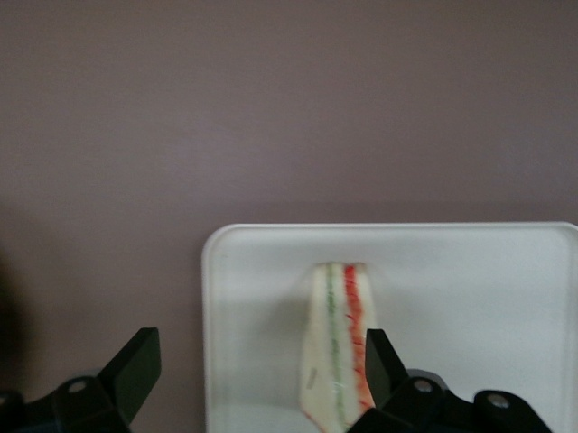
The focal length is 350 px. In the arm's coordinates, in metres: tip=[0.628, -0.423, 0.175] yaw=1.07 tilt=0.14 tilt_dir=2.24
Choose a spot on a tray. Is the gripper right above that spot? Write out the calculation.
Tray: pixel (476, 299)
Going straight down, the gripper lands at: (268, 269)
Gap right in the picture ≈ 0.206 m
Gap up in the picture ≈ -0.037 m
Picture right, in the arm's axes = (cos(yaw), sin(yaw)) = (cos(1.07), sin(1.07)) = (0.480, 0.877)
Picture up, in the arm's axes = (-sin(yaw), cos(yaw)) = (-0.877, 0.480)
Move = gap right · picture right + gap up · picture up = 0.206 · (0.480, 0.877) + (-0.037) · (-0.877, 0.480) = (0.131, 0.163) m
Goal = tip + move = (0.628, -0.423) + (0.131, 0.163) = (0.759, -0.260) m
Distance to move = √(0.131² + 0.163²) = 0.209 m
Lined up (within 0.02 m)? 0.209 ≥ 0.02, so no
